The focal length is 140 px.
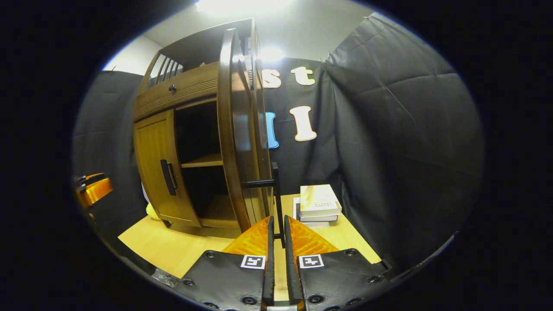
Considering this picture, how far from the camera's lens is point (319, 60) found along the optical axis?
3.678ft

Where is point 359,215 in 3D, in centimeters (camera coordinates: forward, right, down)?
(75.6, 56.3, 44.2)

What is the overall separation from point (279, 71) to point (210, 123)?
911mm

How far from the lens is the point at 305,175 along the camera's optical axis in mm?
1144

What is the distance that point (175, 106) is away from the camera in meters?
0.34

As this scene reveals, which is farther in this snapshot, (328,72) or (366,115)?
(328,72)

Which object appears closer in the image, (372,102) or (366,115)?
(372,102)

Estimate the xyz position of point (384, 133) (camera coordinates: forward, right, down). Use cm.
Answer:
(54.1, 54.2, -14.7)

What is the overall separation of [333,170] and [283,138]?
509mm

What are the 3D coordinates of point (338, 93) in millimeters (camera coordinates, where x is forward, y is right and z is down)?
(940, 496, -610)

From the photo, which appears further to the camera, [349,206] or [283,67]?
[283,67]

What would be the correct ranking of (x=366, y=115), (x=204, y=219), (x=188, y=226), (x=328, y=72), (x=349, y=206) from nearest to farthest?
(x=204, y=219), (x=188, y=226), (x=366, y=115), (x=349, y=206), (x=328, y=72)

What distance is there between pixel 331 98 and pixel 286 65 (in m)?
0.61

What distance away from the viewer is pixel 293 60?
43.20 inches

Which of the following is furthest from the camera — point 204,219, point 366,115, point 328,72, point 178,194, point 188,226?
point 328,72

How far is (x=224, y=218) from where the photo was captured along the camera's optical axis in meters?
0.49

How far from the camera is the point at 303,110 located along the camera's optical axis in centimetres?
107.0

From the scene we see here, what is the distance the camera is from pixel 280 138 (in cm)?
109.8

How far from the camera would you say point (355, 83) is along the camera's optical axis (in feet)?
2.17

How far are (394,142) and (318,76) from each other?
101.9cm

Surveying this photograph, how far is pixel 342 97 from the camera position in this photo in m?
0.89

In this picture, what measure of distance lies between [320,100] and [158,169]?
124.3cm

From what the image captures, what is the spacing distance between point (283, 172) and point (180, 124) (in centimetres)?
88.4
